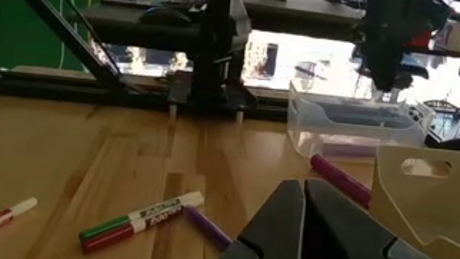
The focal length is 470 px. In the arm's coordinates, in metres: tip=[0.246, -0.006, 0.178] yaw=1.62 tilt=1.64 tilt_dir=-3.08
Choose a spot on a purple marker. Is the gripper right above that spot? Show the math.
Purple marker: at (207, 226)
Spot straight below the gripper: below the picture
Offset right in the picture: about -0.042 m
Offset up in the picture: about 0.289 m
Picture right, in the arm's axes = (cos(yaw), sin(yaw)) = (cos(1.62), sin(1.62)) = (-0.049, 0.999)
Picture up, in the arm's axes = (-sin(yaw), cos(yaw)) = (-0.999, -0.049)
Move = offset right * picture right + offset up * picture up = -0.042 * (-0.049, 0.999) + 0.289 * (-0.999, -0.049) = (-0.287, -0.056) m
Target = tip + move = (0.246, -0.006) + (-0.287, -0.056) = (-0.041, -0.062) m
Distance to move = sqrt((-0.287)^2 + (-0.056)^2) = 0.292 m
Lined up (within 0.02 m)? 0.292 >= 0.02, so no
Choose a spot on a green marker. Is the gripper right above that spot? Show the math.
Green marker: at (192, 201)
Spot straight below the gripper: below the picture
Offset right in the picture: about -0.064 m
Offset up in the picture: about 0.332 m
Picture right, in the arm's axes = (cos(yaw), sin(yaw)) = (cos(1.62), sin(1.62)) = (-0.049, 0.999)
Picture up, in the arm's axes = (-sin(yaw), cos(yaw)) = (-0.999, -0.049)
Move = offset right * picture right + offset up * picture up = -0.064 * (-0.049, 0.999) + 0.332 * (-0.999, -0.049) = (-0.329, -0.080) m
Target = tip + move = (0.246, -0.006) + (-0.329, -0.080) = (-0.083, -0.086) m
Distance to move = sqrt((-0.329)^2 + (-0.080)^2) = 0.339 m
Lined up (within 0.02 m)? 0.339 >= 0.02, so no
